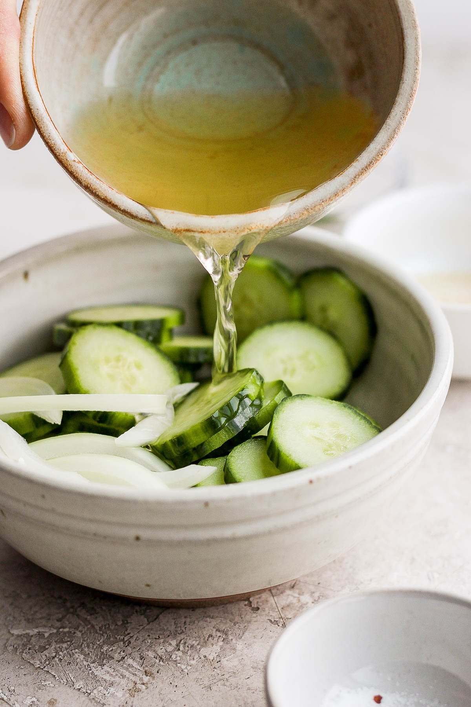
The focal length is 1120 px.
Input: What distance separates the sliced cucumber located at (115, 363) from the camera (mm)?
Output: 420mm
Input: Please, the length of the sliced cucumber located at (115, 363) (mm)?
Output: 43mm
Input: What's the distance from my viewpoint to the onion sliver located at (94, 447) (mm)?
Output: 381mm
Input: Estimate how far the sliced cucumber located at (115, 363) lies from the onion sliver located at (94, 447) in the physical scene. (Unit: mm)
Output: 48mm
